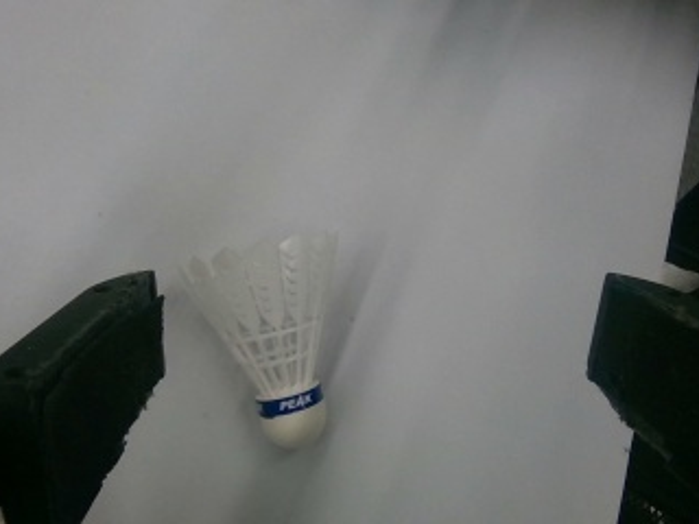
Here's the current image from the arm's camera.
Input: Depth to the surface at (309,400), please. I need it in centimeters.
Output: approximately 17.8 centimeters
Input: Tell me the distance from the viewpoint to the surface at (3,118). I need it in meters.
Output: approximately 0.236 meters
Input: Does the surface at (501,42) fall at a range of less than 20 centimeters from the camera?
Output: no
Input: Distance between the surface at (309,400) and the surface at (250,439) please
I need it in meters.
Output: approximately 0.039 meters
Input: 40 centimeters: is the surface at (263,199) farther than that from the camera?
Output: no
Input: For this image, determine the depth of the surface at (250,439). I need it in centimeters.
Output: approximately 19.6 centimeters
